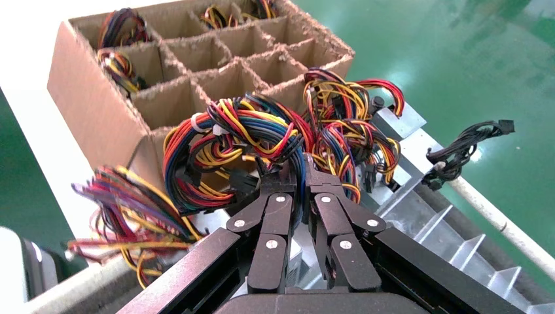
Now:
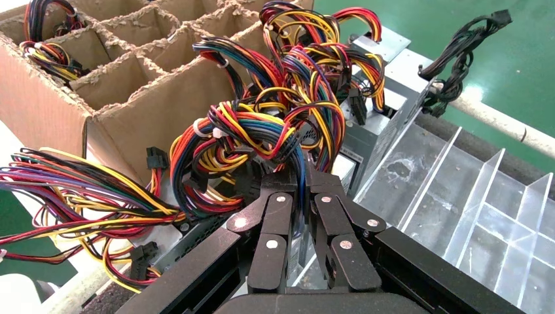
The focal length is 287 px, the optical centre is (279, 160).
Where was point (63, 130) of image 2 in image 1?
[117, 137]
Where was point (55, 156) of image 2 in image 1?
[129, 178]
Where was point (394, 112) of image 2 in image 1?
[398, 186]
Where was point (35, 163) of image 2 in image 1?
[114, 182]
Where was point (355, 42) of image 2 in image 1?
[378, 112]
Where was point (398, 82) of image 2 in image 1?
[407, 160]
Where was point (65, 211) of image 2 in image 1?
[120, 222]
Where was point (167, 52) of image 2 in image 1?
[215, 83]
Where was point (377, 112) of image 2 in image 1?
[384, 184]
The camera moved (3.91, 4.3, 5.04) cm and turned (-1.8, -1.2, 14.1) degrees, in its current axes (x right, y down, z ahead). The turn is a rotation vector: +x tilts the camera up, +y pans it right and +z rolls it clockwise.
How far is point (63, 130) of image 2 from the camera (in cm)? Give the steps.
In image 1: (117, 137)
Lens distortion: small
Corrected for the turn = (117, 137) rotated by (1.8, 1.2, -14.1) degrees = (123, 167)
Parallax in x = 123 - 63 = 60 px
Pixels from centre = 123 - 279 = -156 px
Depth = (focal length * move right - pixels from centre * move ahead) / parallax = (287 * 3.91 - (-156) * 5.04) / 60 = (1122.17 - (-786.24)) / 60 = 1908.41 / 60 = 31.8 cm
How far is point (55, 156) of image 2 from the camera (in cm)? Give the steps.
In image 1: (129, 178)
Lens distortion: small
Corrected for the turn = (129, 178) rotated by (1.8, 1.2, -14.1) degrees = (145, 204)
Parallax in x = 145 - 55 = 90 px
Pixels from centre = 145 - 279 = -134 px
Depth = (focal length * move right - pixels from centre * move ahead) / parallax = (287 * 3.91 - (-134) * 5.04) / 90 = (1122.17 - (-675.36)) / 90 = 1797.53 / 90 = 20.0 cm
